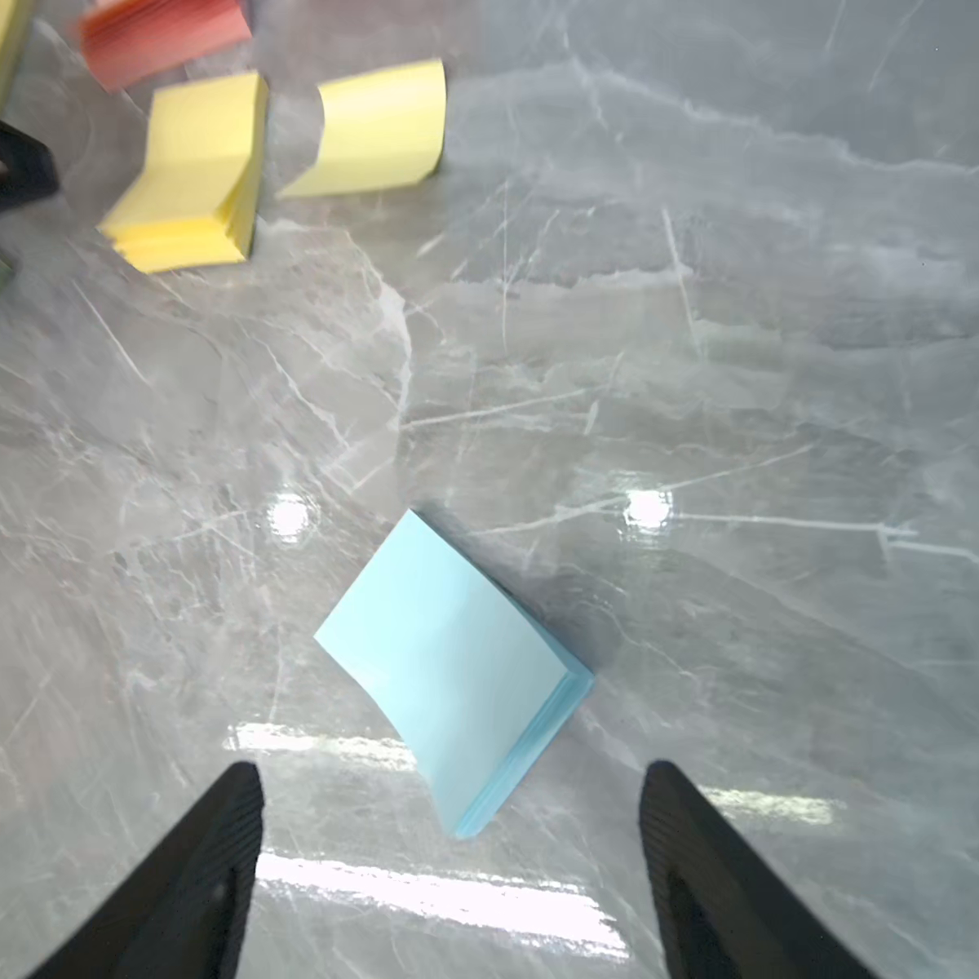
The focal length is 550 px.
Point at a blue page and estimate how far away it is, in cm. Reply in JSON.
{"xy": [428, 634], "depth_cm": 17.6}
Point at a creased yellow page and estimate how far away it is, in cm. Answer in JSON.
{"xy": [384, 110], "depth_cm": 21.6}
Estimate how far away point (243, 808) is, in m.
0.088
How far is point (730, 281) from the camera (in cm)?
17.8
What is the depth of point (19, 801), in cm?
21.2
